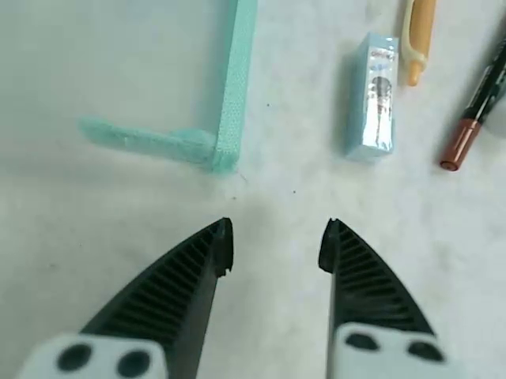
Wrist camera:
| the small blue box located at 371,122 length | 7.3 cm |
| the small blue box located at 371,122 grip opening | 2.5 cm |
